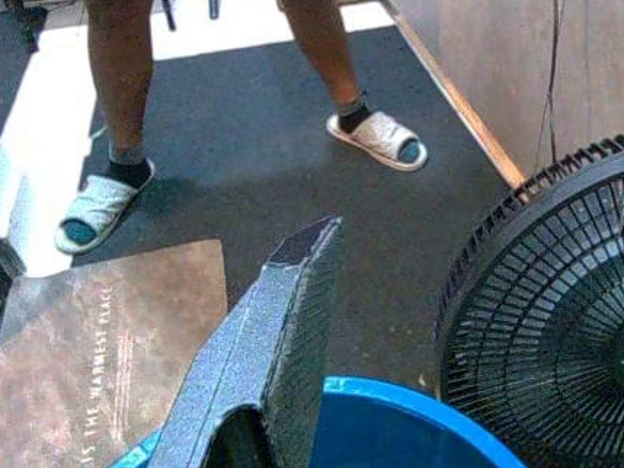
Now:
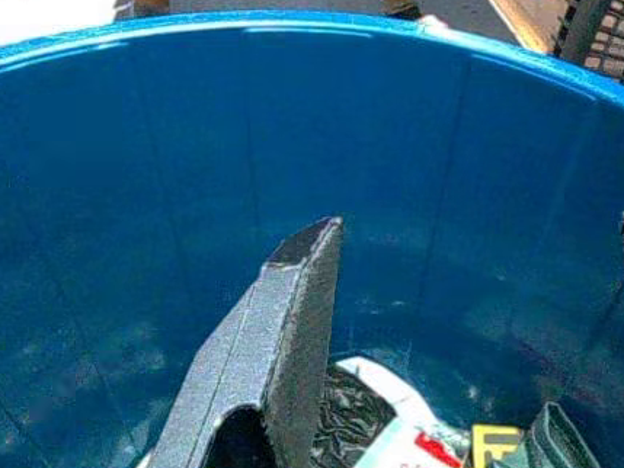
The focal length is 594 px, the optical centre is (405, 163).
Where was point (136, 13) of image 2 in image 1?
[114, 155]
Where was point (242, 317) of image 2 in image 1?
on the gripper
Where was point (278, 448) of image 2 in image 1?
on the gripper
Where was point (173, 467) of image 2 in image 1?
on the gripper
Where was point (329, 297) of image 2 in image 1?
on the gripper
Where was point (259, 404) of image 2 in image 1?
on the gripper
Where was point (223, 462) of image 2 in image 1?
on the gripper
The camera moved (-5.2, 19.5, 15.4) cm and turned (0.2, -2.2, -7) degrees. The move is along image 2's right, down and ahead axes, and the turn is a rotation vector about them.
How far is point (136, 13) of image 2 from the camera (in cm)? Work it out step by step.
In image 1: (114, 155)
Lens distortion: small
With the camera's turn undone = (114, 155) rotated by (-0.2, 2.2, 7) degrees = (145, 124)
Shift in y = 124 - 13 = 111 px
Pixels from centre = 124 - 163 = -39 px
Depth = (focal length * move down - pixels from centre * move ahead) / shift = (594 * 19.5 - (-39) * 15.4) / 111 = (11583 - (-600.6)) / 111 = 12183.6 / 111 = 109.8 cm
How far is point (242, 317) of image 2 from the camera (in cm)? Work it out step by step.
In image 1: it moves with the camera, so can't triangulate
Depth by eye ~ 8.0 cm
